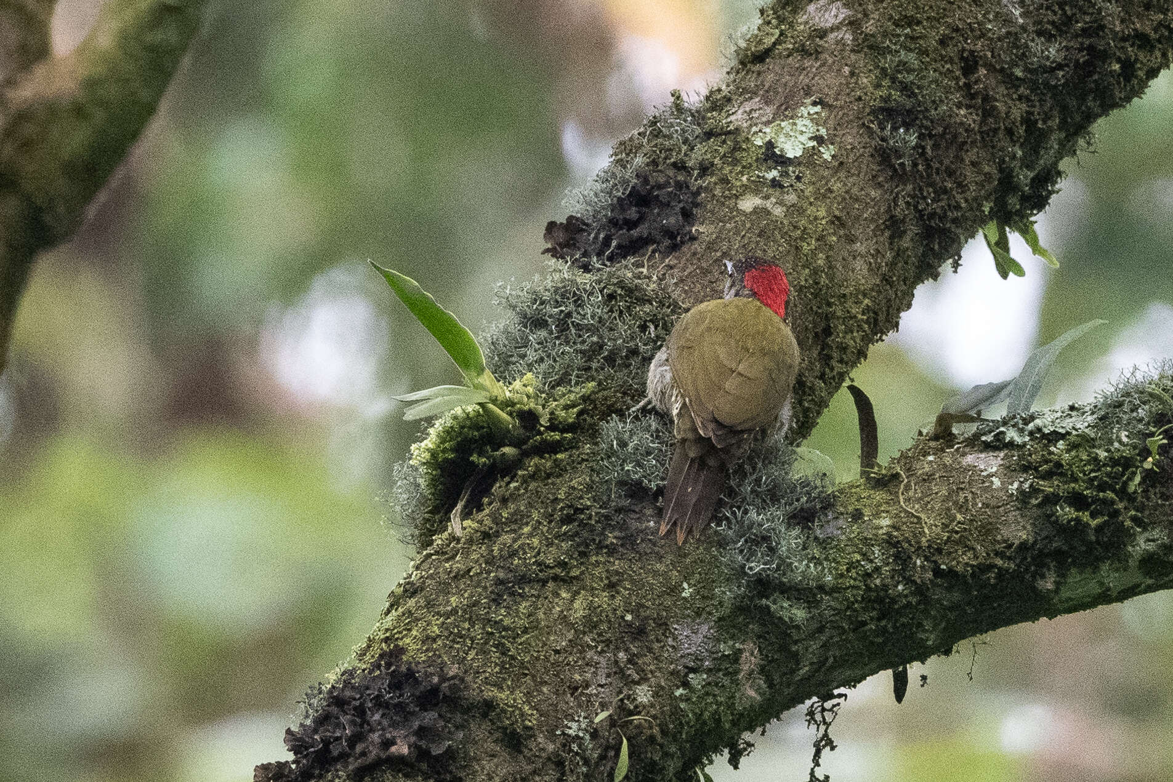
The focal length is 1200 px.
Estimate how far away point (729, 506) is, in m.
0.641
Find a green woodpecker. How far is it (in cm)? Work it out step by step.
Position in the image: (723, 386)
Edges: (678, 543), (763, 259)
Size in the image = √((763 − 678)² + (543 − 259)²) = 296 px
True size ≈ 17.1 cm
Distance from the camera = focal length × true size ÷ size in the image = 1200 × 17.1 ÷ 296 = 69.3 cm
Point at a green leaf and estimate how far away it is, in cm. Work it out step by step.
Position in the image: (444, 331)
Edges: (372, 260), (503, 397)
Size in the image = √((503 − 372)² + (397 − 260)²) = 190 px
True size ≈ 10.1 cm
Distance from the camera = focal length × true size ÷ size in the image = 1200 × 10.1 ÷ 190 = 63.8 cm
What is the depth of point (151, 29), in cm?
39.0
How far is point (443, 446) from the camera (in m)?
0.665
